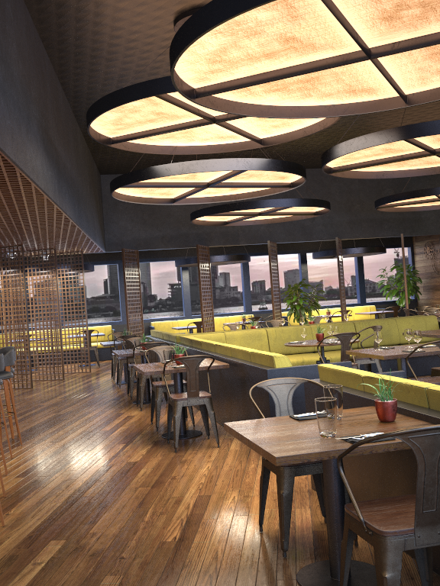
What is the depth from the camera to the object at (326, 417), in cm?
318.4
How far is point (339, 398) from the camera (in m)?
3.541
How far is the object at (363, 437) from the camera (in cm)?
308.0
